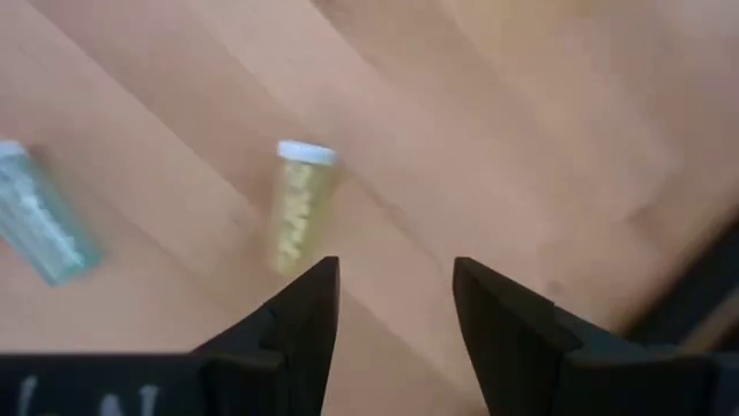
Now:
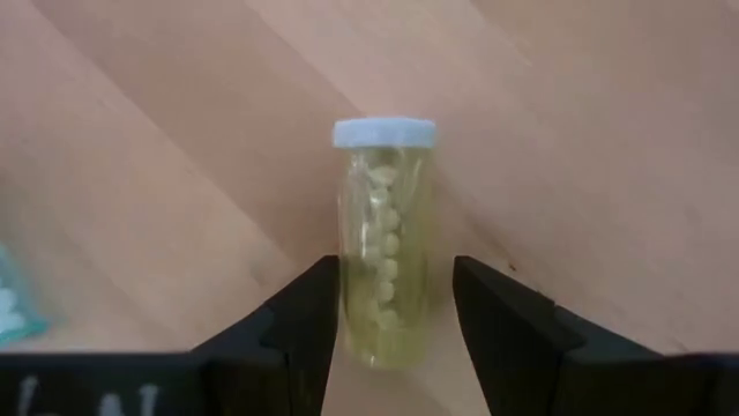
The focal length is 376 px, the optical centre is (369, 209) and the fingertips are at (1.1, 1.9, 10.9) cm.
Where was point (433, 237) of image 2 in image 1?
[331, 202]
